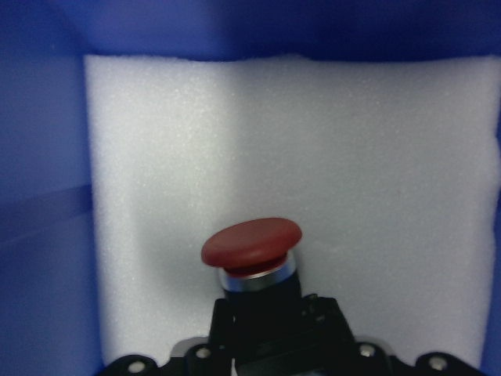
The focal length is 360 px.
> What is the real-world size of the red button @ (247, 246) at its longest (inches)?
around 1.7 inches
